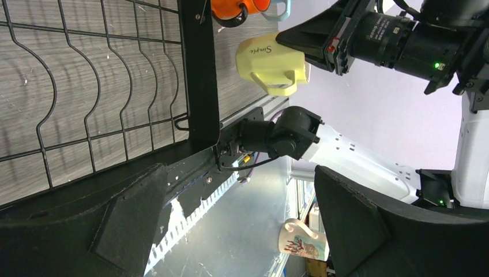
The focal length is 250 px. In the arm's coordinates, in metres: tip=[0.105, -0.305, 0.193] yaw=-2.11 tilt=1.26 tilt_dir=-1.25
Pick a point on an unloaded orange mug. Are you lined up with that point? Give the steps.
Unloaded orange mug: pixel (231, 11)
Going straight down, the gripper lands at: (84, 155)
Offset right in the image: about 0.195 m
Offset up in the image: about 0.191 m
Image right, in the arm's axes = (cos(yaw), sin(yaw)) = (cos(-2.11), sin(-2.11)) = (-0.513, -0.858)
Image up, in the arm's axes = (-sin(yaw), cos(yaw)) = (0.858, -0.513)
Move = offset right * image right + offset up * image up = 0.195 * (-0.513, -0.858) + 0.191 * (0.858, -0.513) = (0.064, -0.265) m
Goal = tip + move = (0.105, -0.305) + (0.064, -0.265) = (0.169, -0.570) m
Length of the move = sqrt(0.064^2 + (-0.265)^2) = 0.273 m
Lined up (within 0.02 m)? 0.273 >= 0.02, so no
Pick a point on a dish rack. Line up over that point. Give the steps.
Dish rack: pixel (109, 109)
Going straight down, the gripper lands at: (84, 155)
Offset right in the image: about 0.026 m
Offset up in the image: about 0.041 m
Image right, in the arm's axes = (cos(yaw), sin(yaw)) = (cos(-2.11), sin(-2.11)) = (-0.513, -0.858)
Image up, in the arm's axes = (-sin(yaw), cos(yaw)) = (0.858, -0.513)
Move = offset right * image right + offset up * image up = 0.026 * (-0.513, -0.858) + 0.041 * (0.858, -0.513) = (0.022, -0.043) m
Goal = tip + move = (0.105, -0.305) + (0.022, -0.043) = (0.127, -0.348) m
Length of the move = sqrt(0.022^2 + (-0.043)^2) = 0.048 m
Lined up to begin with (within 0.02 m)? 0.048 >= 0.02, so no
